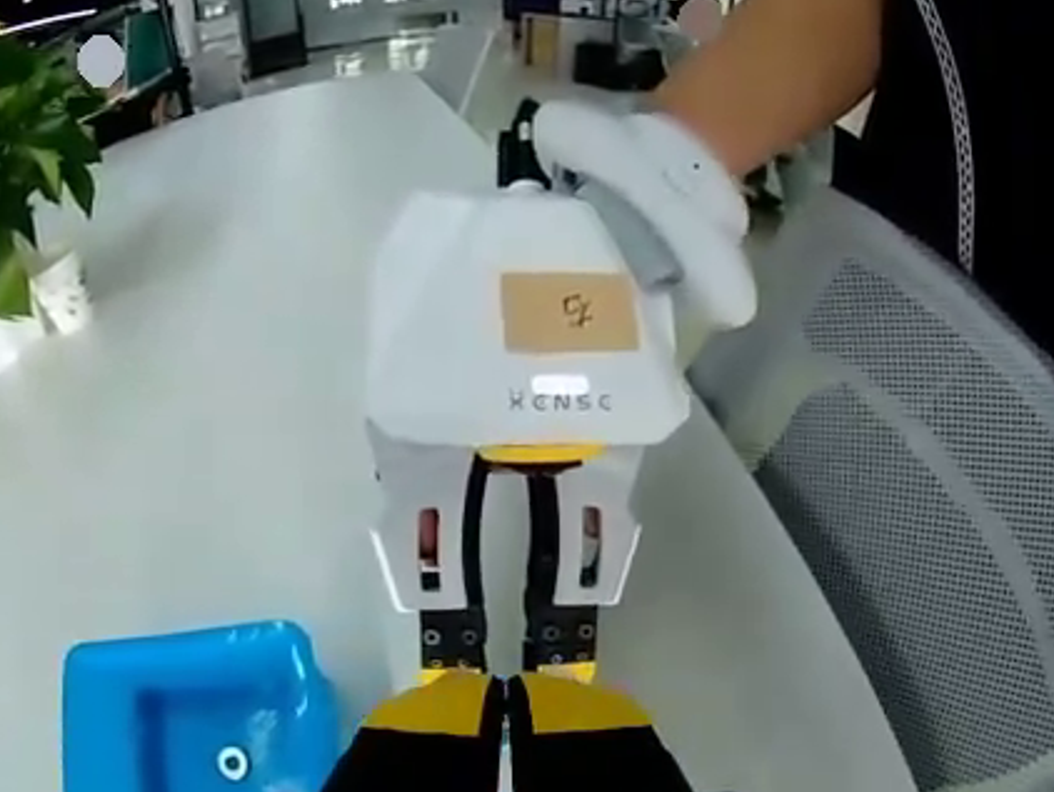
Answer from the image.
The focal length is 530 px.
The object referred to as the tan sticker seen at (568, 313) is roughly 25 millimeters long.
Seen from the camera, the tan sticker seen at (568, 313) lies at a depth of 96 millimeters.
